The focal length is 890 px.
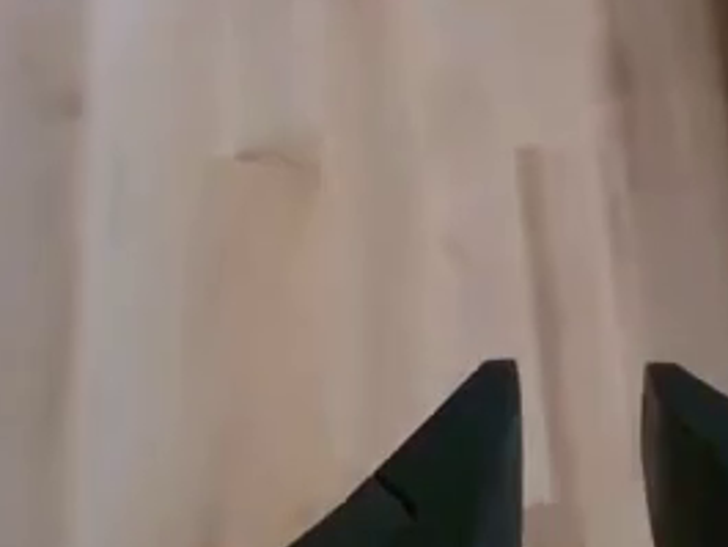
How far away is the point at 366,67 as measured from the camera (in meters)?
0.390

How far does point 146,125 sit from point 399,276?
11.3 centimetres

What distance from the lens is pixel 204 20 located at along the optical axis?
37.8 cm

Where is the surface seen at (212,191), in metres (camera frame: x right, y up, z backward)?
(-0.056, 0.032, -0.360)

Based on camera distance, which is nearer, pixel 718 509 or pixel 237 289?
pixel 718 509

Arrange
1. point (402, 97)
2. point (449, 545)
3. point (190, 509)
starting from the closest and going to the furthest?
point (449, 545) < point (190, 509) < point (402, 97)

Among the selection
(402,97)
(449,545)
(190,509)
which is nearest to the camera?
(449,545)

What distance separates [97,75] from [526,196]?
18.0 centimetres

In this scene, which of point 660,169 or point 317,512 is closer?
point 317,512

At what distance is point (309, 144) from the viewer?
0.375 metres

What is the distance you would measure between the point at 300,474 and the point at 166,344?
0.222 ft

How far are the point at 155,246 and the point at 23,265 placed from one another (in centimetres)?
4.4

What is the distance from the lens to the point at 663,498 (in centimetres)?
9.0

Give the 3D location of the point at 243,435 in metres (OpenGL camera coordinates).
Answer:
(-0.042, -0.058, -0.338)

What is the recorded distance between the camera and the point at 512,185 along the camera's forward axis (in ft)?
1.286

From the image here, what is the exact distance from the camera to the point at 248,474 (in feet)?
1.101

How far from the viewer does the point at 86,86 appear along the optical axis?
0.359 meters

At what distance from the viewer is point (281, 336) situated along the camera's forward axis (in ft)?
1.153

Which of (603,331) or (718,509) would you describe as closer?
(718,509)

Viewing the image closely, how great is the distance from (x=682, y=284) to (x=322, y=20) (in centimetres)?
20.0

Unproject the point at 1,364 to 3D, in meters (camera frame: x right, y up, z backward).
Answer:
(-0.120, -0.030, -0.327)

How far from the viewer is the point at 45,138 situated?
0.350m

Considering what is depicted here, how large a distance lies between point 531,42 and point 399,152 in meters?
0.091
